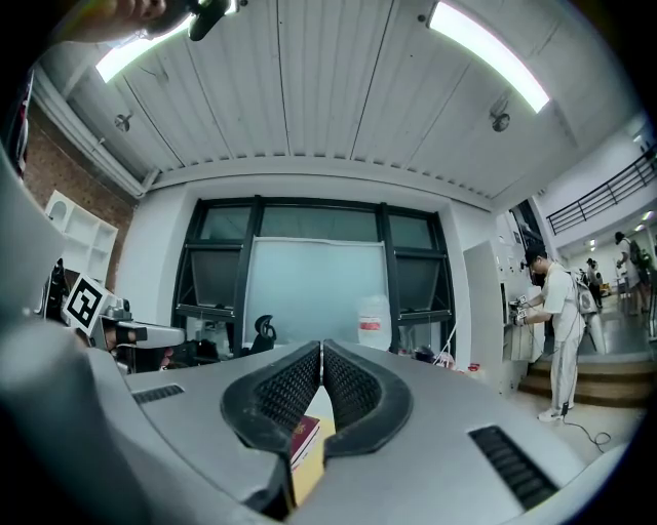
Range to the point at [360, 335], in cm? about 113.3 centimetres
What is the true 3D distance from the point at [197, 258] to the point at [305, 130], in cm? about 198.5 centimetres
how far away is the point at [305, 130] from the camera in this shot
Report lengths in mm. about 1291 millimetres
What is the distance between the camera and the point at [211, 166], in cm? about 152.4 centimetres
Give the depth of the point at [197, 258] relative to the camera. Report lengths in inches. about 66.7 inches
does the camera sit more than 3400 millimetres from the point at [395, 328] no
